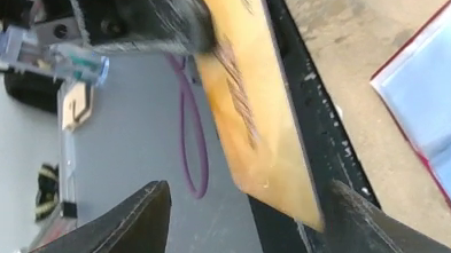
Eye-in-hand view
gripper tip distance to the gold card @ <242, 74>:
1.8 in
